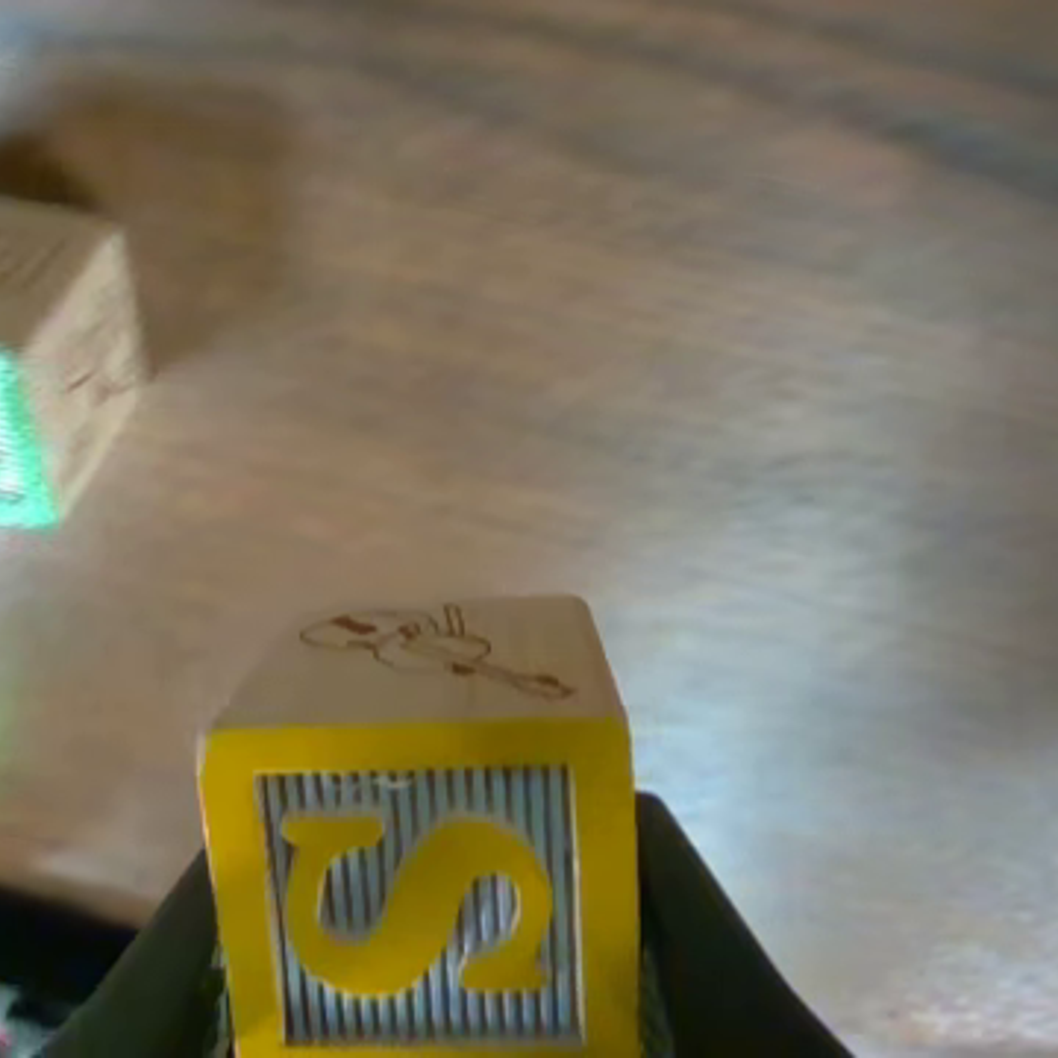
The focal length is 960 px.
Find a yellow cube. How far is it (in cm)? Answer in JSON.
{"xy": [412, 747], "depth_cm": 7.0}
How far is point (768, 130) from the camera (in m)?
0.103
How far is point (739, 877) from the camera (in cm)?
23.1
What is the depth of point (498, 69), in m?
0.104
